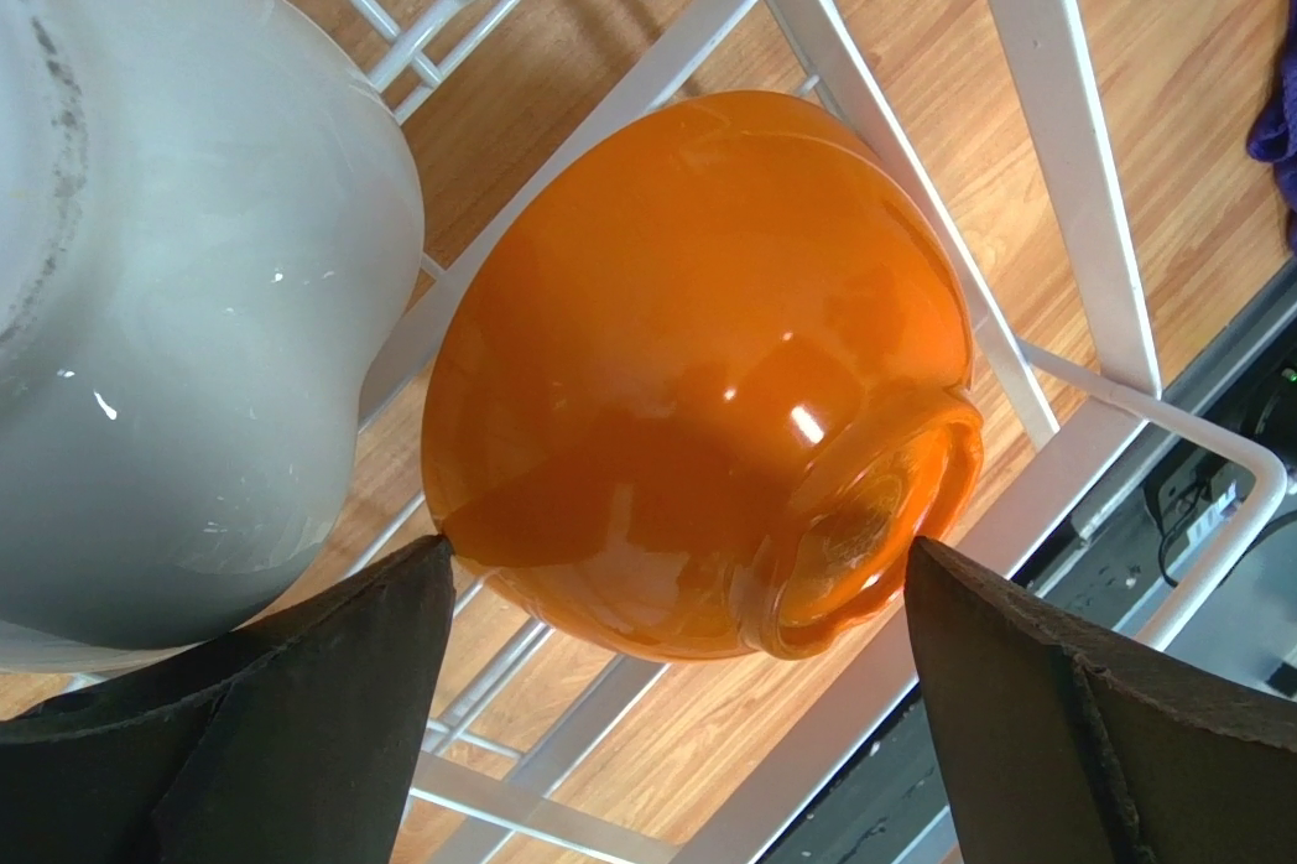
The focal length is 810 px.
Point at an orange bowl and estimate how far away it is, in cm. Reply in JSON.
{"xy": [701, 419], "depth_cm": 11.9}
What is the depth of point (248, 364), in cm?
7.9
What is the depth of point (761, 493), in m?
0.123
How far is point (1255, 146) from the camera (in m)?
0.344
